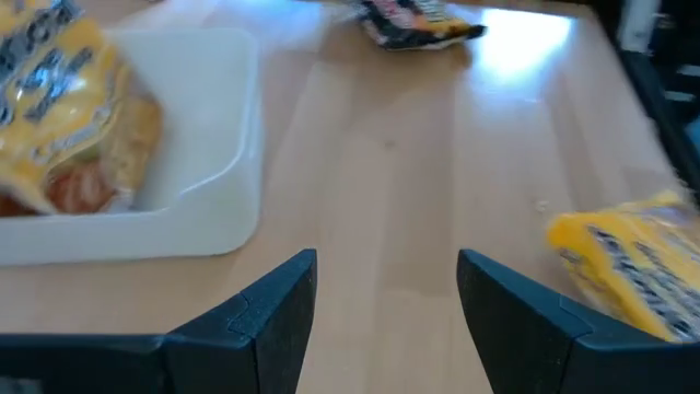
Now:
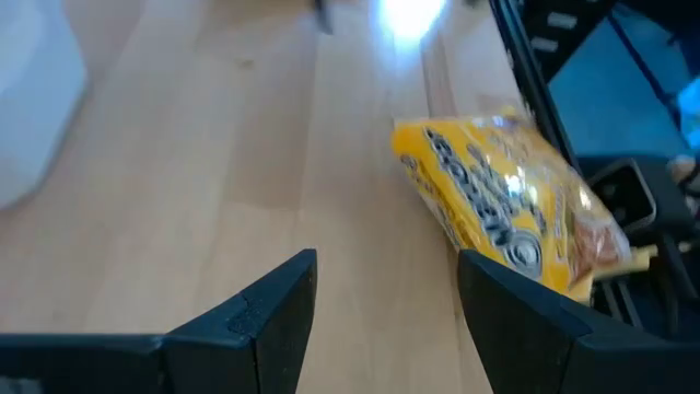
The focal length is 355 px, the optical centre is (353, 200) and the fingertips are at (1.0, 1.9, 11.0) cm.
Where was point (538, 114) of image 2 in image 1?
[694, 185]
